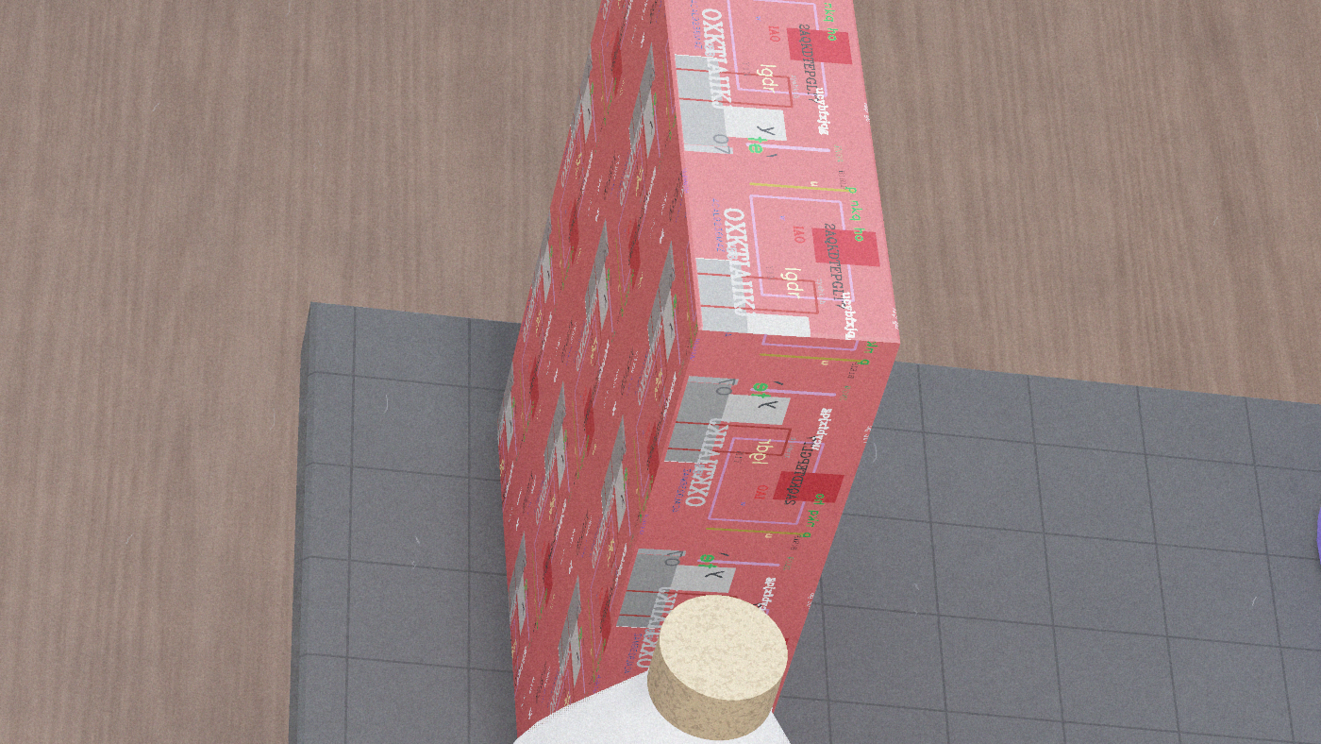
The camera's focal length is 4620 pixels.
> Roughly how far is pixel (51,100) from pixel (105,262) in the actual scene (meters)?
0.13 m
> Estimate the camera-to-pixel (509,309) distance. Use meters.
2.78 m
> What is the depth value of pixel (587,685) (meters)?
1.31 m
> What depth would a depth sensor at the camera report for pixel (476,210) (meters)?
2.82 m
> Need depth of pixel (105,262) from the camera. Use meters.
2.74 m
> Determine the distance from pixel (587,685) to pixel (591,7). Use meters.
1.68 m
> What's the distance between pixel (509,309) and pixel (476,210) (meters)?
0.08 m
